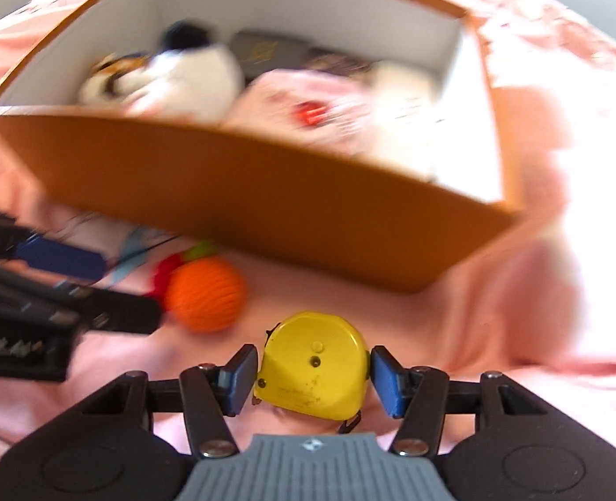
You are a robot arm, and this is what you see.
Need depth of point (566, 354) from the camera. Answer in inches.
I'd estimate 5.3 inches.
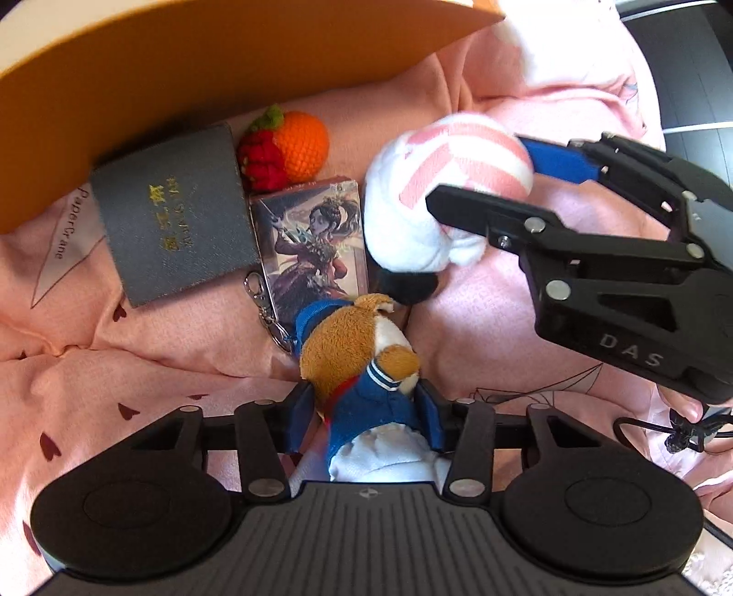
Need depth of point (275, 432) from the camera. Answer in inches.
I'd estimate 3.8 inches.
